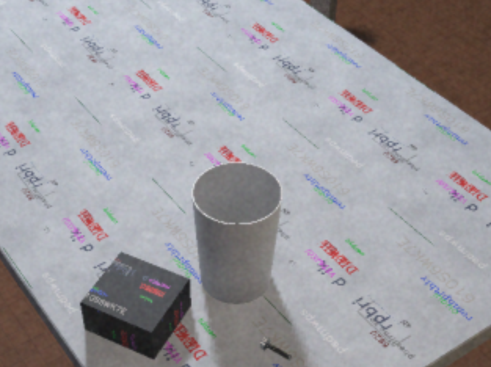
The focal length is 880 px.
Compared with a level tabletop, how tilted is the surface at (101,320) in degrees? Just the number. 89
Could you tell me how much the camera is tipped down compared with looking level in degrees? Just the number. 43
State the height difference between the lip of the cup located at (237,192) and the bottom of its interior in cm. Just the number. 13.4
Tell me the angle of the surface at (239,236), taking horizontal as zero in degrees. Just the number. 87
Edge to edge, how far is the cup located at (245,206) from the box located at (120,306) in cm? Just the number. 2.4
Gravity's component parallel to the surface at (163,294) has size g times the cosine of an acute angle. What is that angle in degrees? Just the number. 90
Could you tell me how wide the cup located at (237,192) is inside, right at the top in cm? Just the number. 9.6
